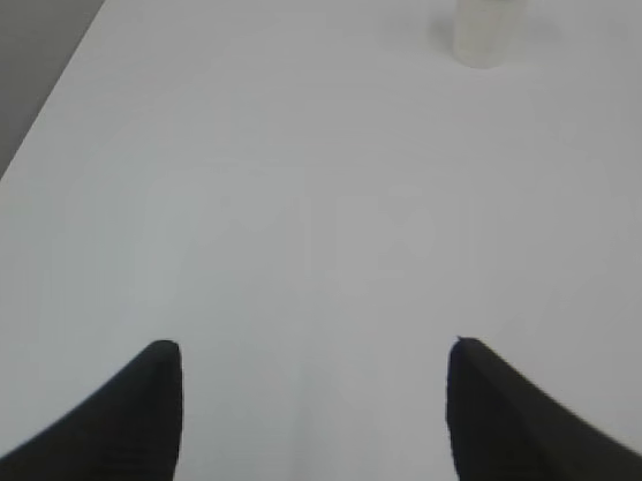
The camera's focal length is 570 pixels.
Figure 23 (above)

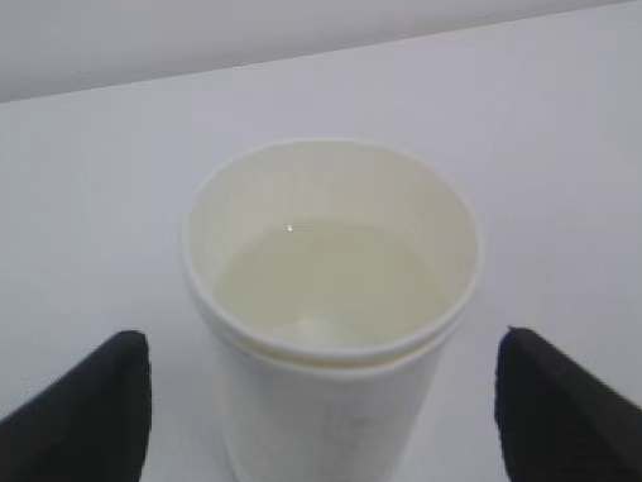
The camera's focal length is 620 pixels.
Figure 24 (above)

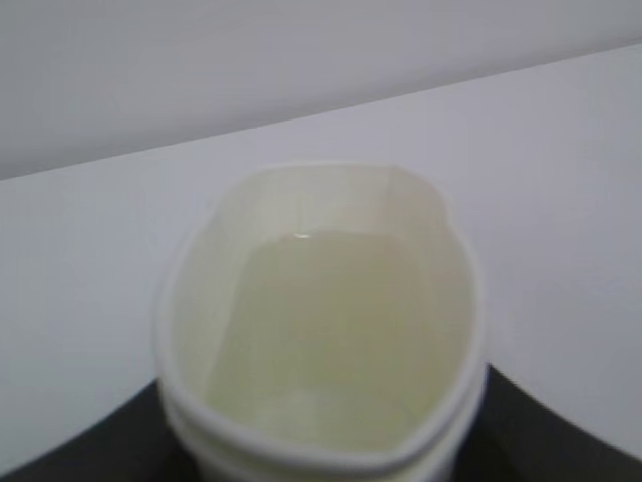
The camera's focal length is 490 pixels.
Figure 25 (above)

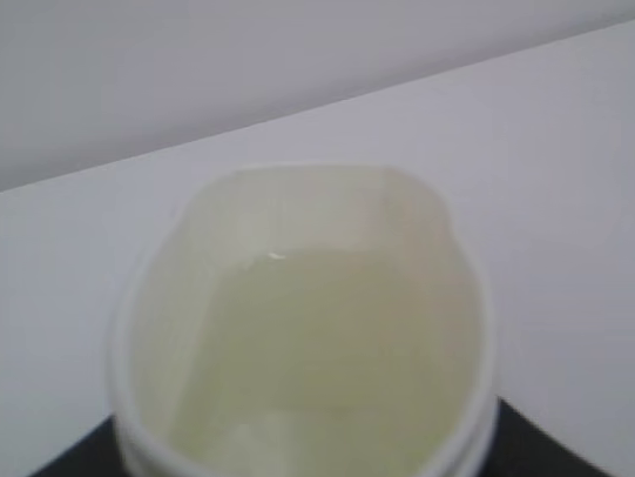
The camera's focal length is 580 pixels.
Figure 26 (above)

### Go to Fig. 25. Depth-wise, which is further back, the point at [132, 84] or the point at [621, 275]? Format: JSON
{"estimate": "point at [132, 84]"}

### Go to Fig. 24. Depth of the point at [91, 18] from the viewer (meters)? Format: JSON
{"estimate_m": 0.349}

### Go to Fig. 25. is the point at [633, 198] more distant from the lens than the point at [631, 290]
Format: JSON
{"estimate": true}

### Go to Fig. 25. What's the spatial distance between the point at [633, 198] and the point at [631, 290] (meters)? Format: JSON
{"estimate_m": 0.086}

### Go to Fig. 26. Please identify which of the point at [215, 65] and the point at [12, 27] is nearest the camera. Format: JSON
{"estimate": "point at [12, 27]"}

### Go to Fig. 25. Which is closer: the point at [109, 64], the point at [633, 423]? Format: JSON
{"estimate": "point at [633, 423]"}

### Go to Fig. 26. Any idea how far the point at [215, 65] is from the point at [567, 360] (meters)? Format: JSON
{"estimate_m": 0.252}

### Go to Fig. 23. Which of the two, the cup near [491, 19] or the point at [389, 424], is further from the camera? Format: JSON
{"estimate": "cup near [491, 19]"}

